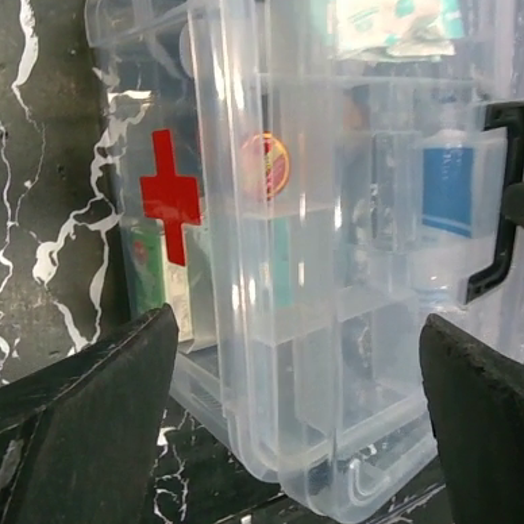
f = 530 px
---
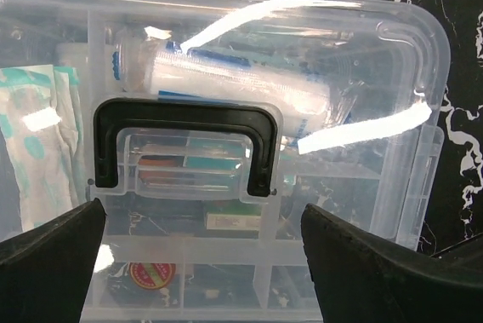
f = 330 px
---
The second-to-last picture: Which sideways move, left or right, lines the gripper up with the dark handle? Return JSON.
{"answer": "right"}

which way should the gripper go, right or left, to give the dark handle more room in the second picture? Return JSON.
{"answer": "right"}

